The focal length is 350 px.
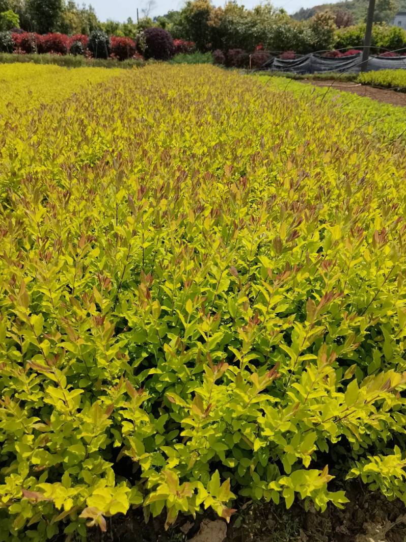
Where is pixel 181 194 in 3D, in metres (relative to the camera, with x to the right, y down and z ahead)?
(-0.17, -0.58, 2.63)

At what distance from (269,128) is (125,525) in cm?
432

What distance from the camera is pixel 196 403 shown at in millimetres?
1216

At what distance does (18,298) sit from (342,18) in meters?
85.3

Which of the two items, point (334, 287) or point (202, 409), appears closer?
point (202, 409)

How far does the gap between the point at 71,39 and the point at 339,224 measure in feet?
112

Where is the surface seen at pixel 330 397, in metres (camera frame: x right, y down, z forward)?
(0.55, 0.54, 1.49)

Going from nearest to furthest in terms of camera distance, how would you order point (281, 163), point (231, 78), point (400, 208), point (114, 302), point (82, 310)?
point (82, 310) < point (114, 302) < point (400, 208) < point (281, 163) < point (231, 78)

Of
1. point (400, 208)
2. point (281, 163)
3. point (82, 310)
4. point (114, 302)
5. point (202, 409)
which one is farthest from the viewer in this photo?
point (281, 163)

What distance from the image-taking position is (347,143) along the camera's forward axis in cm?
403

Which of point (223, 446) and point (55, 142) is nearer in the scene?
point (223, 446)

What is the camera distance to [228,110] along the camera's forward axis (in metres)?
5.45

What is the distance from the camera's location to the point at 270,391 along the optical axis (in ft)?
5.46

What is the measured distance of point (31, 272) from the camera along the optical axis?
185 centimetres

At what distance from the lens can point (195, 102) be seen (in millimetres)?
6006

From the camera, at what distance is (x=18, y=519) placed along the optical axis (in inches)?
52.5

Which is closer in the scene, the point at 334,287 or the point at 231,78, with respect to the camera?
the point at 334,287

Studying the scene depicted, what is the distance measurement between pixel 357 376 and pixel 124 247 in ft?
4.49

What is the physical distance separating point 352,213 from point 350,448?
1392mm

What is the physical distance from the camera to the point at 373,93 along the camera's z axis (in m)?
14.1

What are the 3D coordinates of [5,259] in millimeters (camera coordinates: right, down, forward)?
(-967, -56, 1710)

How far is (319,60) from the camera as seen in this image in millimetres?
25773

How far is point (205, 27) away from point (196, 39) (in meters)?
1.51
